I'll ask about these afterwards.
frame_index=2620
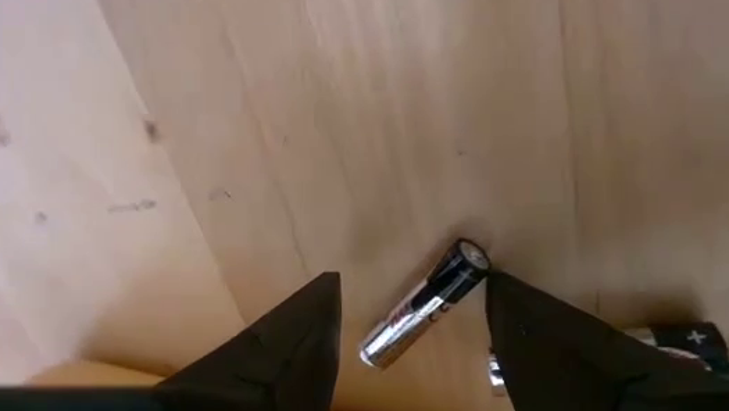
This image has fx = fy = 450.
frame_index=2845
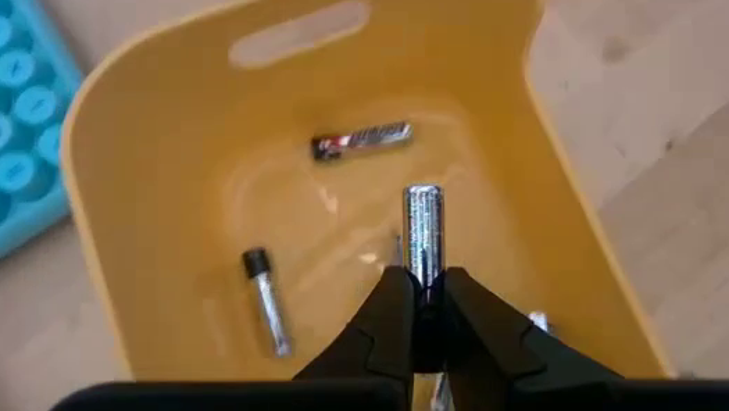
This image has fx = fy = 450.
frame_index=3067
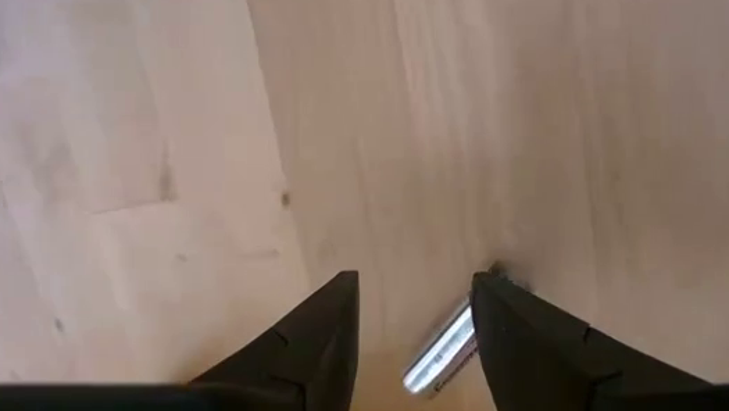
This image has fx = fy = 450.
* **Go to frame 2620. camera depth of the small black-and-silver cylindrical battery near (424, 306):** 10.2 cm
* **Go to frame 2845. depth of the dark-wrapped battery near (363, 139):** 19.2 cm
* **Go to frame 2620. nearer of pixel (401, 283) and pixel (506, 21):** pixel (506, 21)
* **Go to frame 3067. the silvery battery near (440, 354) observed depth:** 14.2 cm
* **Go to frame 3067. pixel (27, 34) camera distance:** 17.8 cm
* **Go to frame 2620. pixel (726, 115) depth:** 7.5 cm
